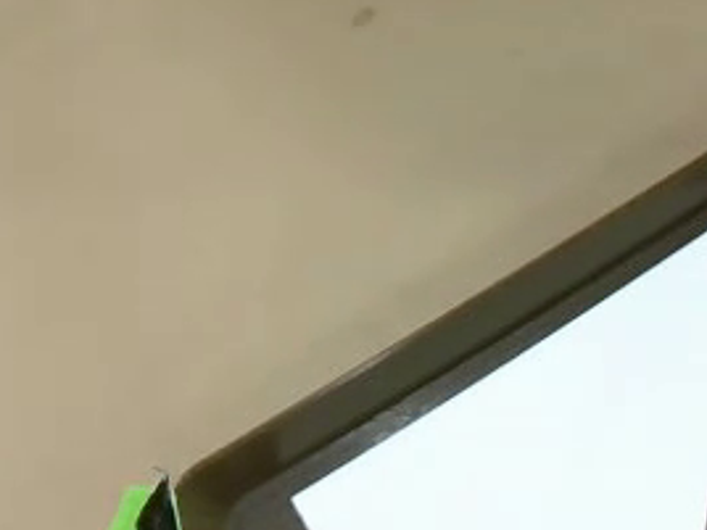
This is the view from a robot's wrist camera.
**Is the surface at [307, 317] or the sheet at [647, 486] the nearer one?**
the sheet at [647, 486]

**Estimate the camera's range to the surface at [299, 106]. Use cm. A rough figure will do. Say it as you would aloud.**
fifty-six centimetres

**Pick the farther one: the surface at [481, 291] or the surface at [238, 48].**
the surface at [238, 48]

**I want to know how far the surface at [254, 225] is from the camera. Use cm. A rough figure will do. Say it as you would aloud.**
fifty-four centimetres

